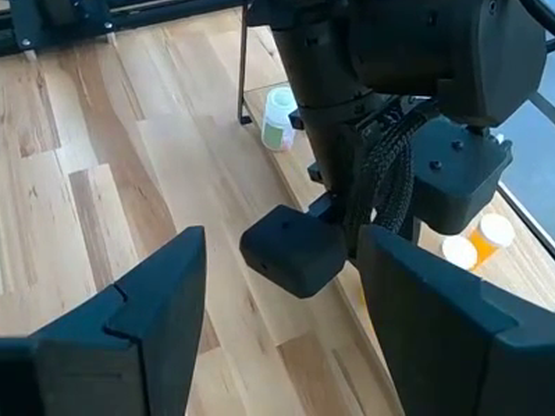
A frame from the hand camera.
Quick sanity check: is the bottle @ (280,144) closer than 20 centimetres to the end effector tips?
Answer: no
How do I get my jaws over to the white cap @ (458,249)? Need all three directions. Report lengths in centimetres.
Answer: 14.8 right, 12.3 down and 20.1 forward
